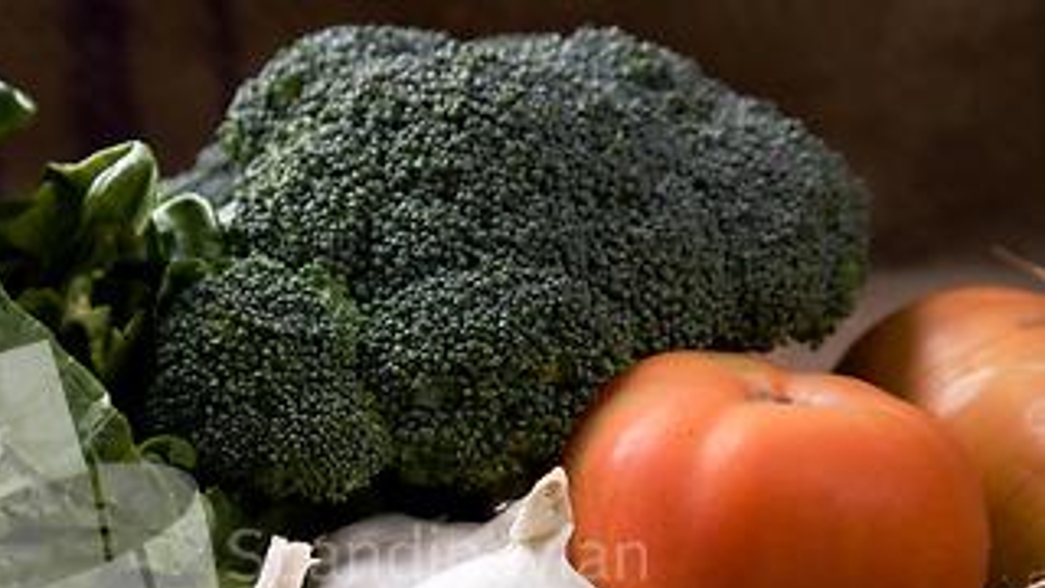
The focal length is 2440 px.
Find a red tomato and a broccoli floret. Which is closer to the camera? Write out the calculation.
Red tomato: pixel (772, 514), depth ≈ 44.4 cm
Broccoli floret: pixel (484, 249), depth ≈ 49.0 cm
Depths: 44.4 < 49.0
Closer: red tomato
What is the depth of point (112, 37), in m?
0.662
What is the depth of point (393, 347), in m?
0.485
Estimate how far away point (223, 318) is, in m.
0.477
